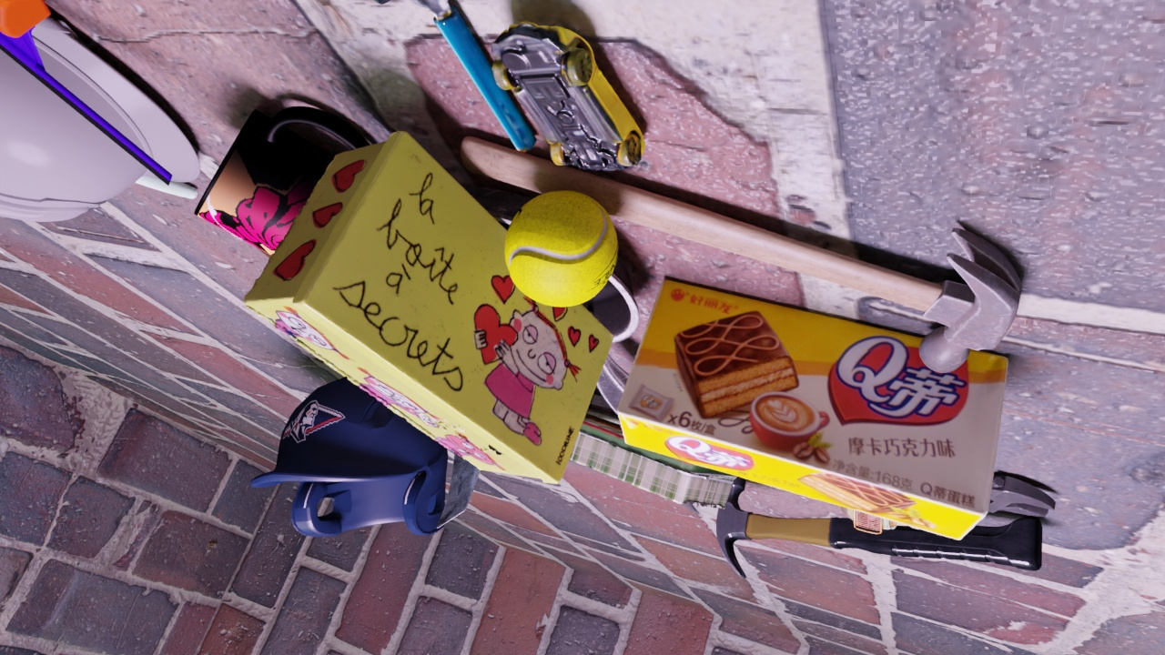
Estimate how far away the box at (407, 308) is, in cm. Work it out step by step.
Edge pixels: (302, 207), (587, 408)
Physical span parallel to the image plane: about 22.0 cm
Span in the image = sqrt((587 - 302)^2 + (408 - 207)^2) = 349 px
Focal length: about 840 px
Distance = focal length * physical span / span in the image = 840 * 22.0 / 349 = 53.0 cm
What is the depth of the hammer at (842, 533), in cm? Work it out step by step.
Edge pixels: (717, 527), (1041, 521)
Physical span parallel to the image plane: about 33.4 cm
Span in the image = sqrt((1041 - 717)^2 + (527 - 521)^2) = 324 px
Distance = focal length * physical span / span in the image = 840 * 33.4 / 324 = 86.6 cm
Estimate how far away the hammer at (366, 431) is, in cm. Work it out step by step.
Edge pixels: (292, 411), (452, 519)
Physical span parallel to the image plane: about 17.1 cm
Span in the image = sqrt((452 - 292)^2 + (519 - 411)^2) = 193 px
Distance = focal length * physical span / span in the image = 840 * 17.1 / 193 = 74.4 cm
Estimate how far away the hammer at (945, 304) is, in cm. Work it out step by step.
Edge pixels: (477, 139), (974, 350)
Physical span parallel to the image plane: about 31.6 cm
Span in the image = sqrt((974 - 477)^2 + (350 - 139)^2) = 540 px
Distance = focal length * physical span / span in the image = 840 * 31.6 / 540 = 49.2 cm
